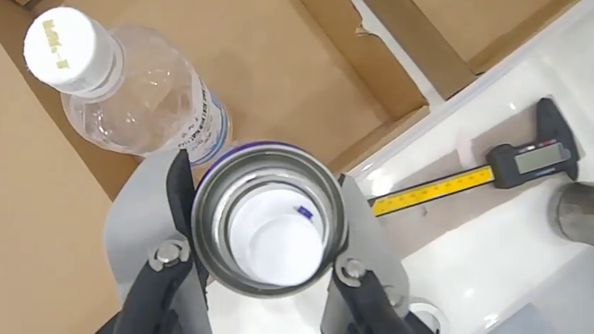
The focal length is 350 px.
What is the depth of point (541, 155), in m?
0.28
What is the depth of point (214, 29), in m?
0.30
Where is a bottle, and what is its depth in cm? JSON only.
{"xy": [130, 94], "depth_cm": 16.0}
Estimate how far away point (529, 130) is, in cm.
29.3
